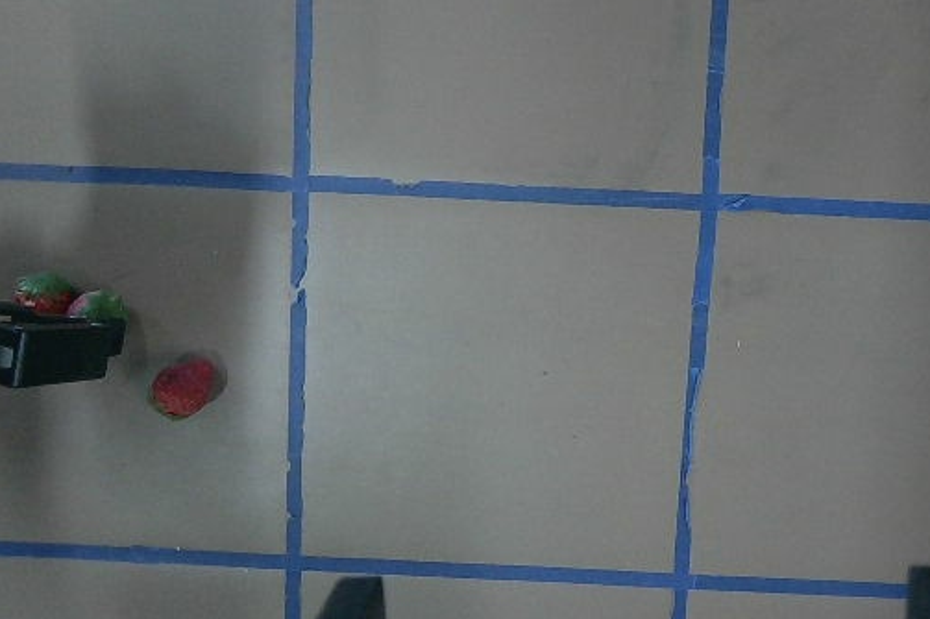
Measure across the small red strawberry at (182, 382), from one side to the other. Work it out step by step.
Actual size ≈ 3.1 cm
Edge pixels: (173, 364), (196, 410)
Size in pixels = √((196 - 173)² + (410 - 364)²) = 51 px
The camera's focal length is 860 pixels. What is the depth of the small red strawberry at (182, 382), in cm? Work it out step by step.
Depth = focal length · actual size / size in pixels = 860 · 3.1 / 51 = 52.3 cm
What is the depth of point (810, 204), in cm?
51.5
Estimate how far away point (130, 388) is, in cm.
52.7
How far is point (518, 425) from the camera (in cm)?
53.0
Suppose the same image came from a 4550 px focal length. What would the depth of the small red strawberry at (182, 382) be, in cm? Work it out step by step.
Depth = focal length · actual size / size in pixels = 4550 · 3.1 / 51 = 276.6 cm
